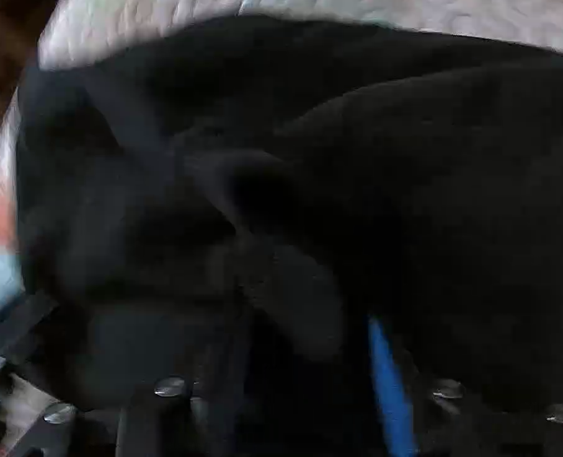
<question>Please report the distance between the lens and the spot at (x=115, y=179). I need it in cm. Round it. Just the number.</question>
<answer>15</answer>
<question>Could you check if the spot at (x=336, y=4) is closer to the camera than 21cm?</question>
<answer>Yep.</answer>
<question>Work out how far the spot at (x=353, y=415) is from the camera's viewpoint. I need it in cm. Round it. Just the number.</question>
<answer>11</answer>
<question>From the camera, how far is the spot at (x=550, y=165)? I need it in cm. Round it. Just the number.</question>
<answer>11</answer>
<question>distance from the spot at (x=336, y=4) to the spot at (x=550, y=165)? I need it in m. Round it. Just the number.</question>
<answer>0.13</answer>
